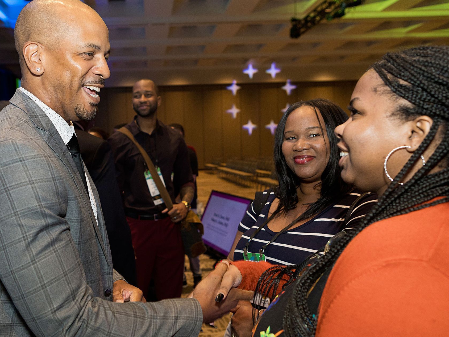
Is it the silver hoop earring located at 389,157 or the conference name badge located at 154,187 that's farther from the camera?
the conference name badge
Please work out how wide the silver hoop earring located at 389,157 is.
0.06 meters
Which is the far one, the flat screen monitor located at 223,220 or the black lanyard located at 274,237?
the flat screen monitor
